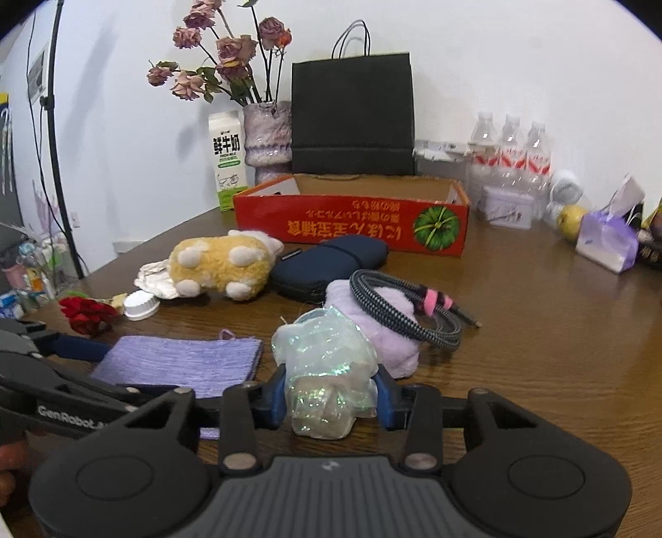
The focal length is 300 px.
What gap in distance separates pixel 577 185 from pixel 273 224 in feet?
2.02

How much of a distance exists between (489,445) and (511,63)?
29.70 inches

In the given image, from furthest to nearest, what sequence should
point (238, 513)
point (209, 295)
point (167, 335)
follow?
point (209, 295), point (167, 335), point (238, 513)

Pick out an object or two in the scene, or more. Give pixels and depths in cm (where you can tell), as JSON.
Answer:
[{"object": "lilac fluffy cloth", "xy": [397, 351], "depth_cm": 18.0}, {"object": "coiled braided cable", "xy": [406, 306]}]

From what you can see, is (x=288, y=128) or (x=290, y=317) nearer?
(x=290, y=317)

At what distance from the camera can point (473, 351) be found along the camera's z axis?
0.708ft

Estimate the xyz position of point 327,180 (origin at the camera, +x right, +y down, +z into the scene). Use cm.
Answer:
(-0.7, -23.9, 58.7)

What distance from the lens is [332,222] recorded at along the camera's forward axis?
1.295 ft

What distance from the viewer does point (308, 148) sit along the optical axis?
586mm

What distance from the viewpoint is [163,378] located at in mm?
192

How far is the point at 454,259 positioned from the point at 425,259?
38 millimetres

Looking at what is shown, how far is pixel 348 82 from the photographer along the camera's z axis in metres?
0.49

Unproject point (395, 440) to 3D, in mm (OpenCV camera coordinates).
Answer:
(35, 78, 155)

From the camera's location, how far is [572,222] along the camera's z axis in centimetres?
41.6

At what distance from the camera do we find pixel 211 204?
86.0cm

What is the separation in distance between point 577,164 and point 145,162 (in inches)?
50.75

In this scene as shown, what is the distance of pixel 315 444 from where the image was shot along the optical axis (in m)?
0.15
